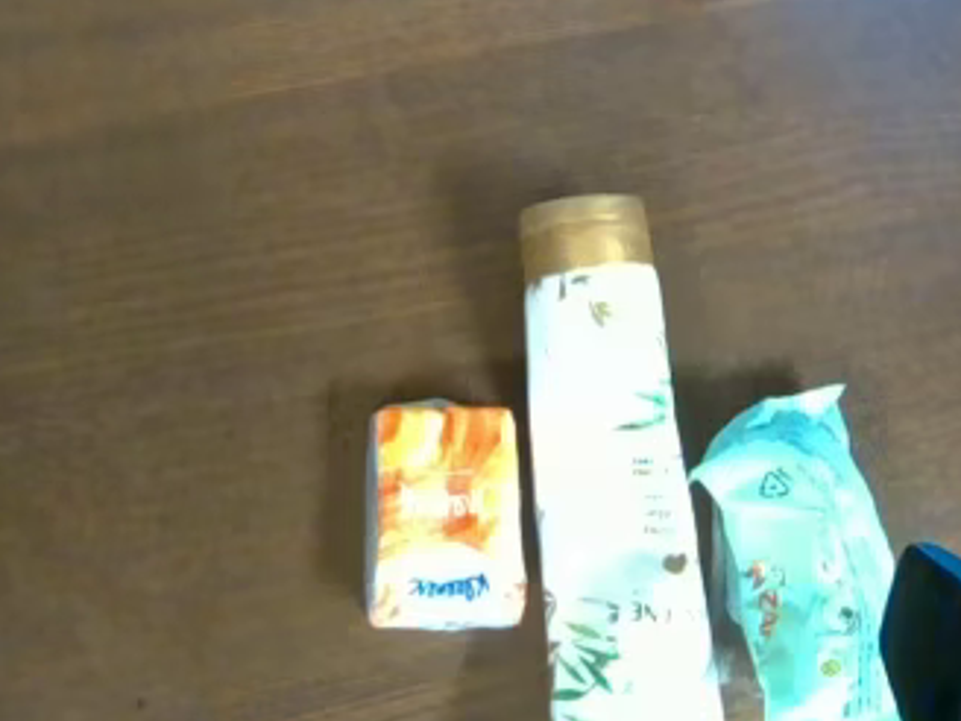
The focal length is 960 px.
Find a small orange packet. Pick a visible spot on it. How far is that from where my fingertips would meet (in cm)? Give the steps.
Where the fingertips would meet: at (412, 606), depth ≈ 9.5 cm
Small orange packet: at (449, 578), depth ≈ 33.3 cm
Ahead = object depth − fingertip depth = 33.3 − 9.5 = 23.8 cm
Right of the fingertips ≈ 1.1 cm
Down from the fingertips ≈ 7.5 cm
Total distance = √(ahead² + right² + down²) = √(23.8² + 1.1² + 7.5²) = 25.0 cm
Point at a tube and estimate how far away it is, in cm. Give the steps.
Pixel: (637, 710)
Opposite edges: (537, 502), (686, 492)
Size in the image = √((686 − 537)² + (502 − 492)²) = 149 px
True size ≈ 5.1 cm
Depth = focal length × true size / size in the image = 960 × 5.1 / 149 = 32.9 cm
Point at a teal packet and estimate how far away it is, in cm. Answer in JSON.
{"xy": [801, 558], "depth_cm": 31.3}
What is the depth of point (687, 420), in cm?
37.3
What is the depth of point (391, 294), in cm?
38.5
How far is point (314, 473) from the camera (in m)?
0.366
